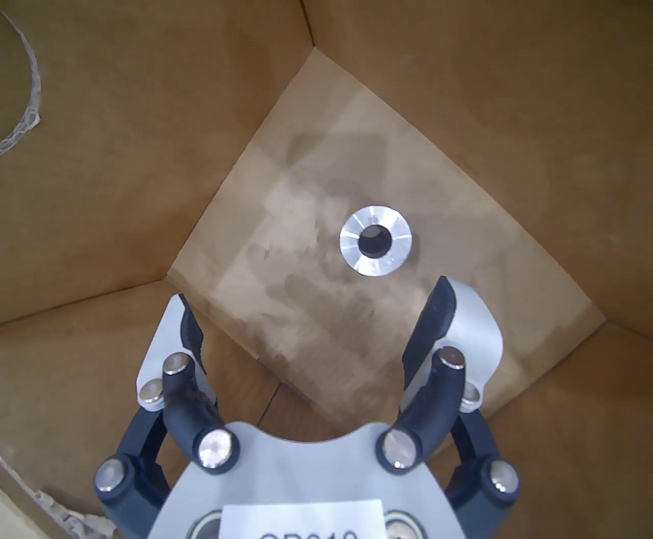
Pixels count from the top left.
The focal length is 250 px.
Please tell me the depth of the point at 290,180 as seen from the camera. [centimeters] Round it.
It's roughly 18 cm from the lens.
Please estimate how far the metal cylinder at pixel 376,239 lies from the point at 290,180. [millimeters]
Just about 77 mm.
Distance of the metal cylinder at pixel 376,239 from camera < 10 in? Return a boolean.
true
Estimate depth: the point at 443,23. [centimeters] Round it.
Somewhere near 7 cm.
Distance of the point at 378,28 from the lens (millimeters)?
Approximately 98 mm.
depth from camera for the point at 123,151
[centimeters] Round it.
That's 11 cm.
